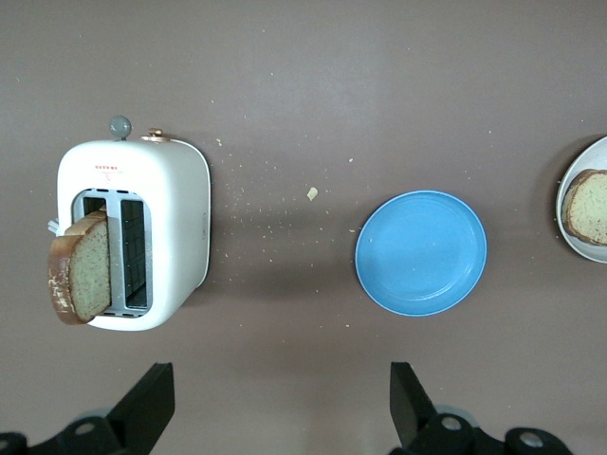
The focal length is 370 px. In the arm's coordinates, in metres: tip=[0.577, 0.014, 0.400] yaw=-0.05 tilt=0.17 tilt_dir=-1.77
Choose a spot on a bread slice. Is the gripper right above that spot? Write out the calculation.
Bread slice: pixel (79, 256)
Where the gripper would land: (306, 203)
Offset right in the image ≈ -0.221 m
Offset up in the image ≈ -0.011 m
Image right, in the arm's axes = (cos(yaw), sin(yaw)) = (cos(-0.05), sin(-0.05)) = (0.999, -0.050)
Image up, in the arm's axes = (-sin(yaw), cos(yaw)) = (0.050, 0.999)
Move = offset right · image right + offset up · image up = -0.221 · (0.999, -0.050) + (-0.011) · (0.050, 0.999) = (-0.221, 0.000) m
Target = tip + move = (0.577, 0.014) + (-0.221, 0.000) = (0.356, 0.014) m
Length of the move = √((-0.221)² + 0.000²) = 0.221 m
Lined up (within 0.02 m)? 0.221 ≥ 0.02, so no
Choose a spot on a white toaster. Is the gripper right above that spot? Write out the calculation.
White toaster: pixel (150, 180)
Where the gripper would land: (306, 203)
Offset right in the image ≈ -0.163 m
Offset up in the image ≈ 0.057 m
Image right, in the arm's axes = (cos(yaw), sin(yaw)) = (cos(-0.05), sin(-0.05)) = (0.999, -0.050)
Image up, in the arm's axes = (-sin(yaw), cos(yaw)) = (0.050, 0.999)
Move = offset right · image right + offset up · image up = -0.163 · (0.999, -0.050) + 0.057 · (0.050, 0.999) = (-0.160, 0.065) m
Target = tip + move = (0.577, 0.014) + (-0.160, 0.065) = (0.417, 0.079) m
Length of the move = √((-0.160)² + 0.065²) = 0.173 m
Lined up (within 0.02 m)? 0.173 ≥ 0.02, so no
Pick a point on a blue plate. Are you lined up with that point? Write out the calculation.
Blue plate: pixel (422, 242)
Where the gripper would land: (306, 203)
Offset right in the image ≈ 0.176 m
Offset up in the image ≈ -0.061 m
Image right, in the arm's axes = (cos(yaw), sin(yaw)) = (cos(-0.05), sin(-0.05)) = (0.999, -0.050)
Image up, in the arm's axes = (-sin(yaw), cos(yaw)) = (0.050, 0.999)
Move = offset right · image right + offset up · image up = 0.176 · (0.999, -0.050) + (-0.061) · (0.050, 0.999) = (0.173, -0.070) m
Target = tip + move = (0.577, 0.014) + (0.173, -0.070) = (0.750, -0.056) m
Length of the move = √(0.173² + (-0.070)²) = 0.187 m
Lined up (within 0.02 m)? 0.187 ≥ 0.02, so no
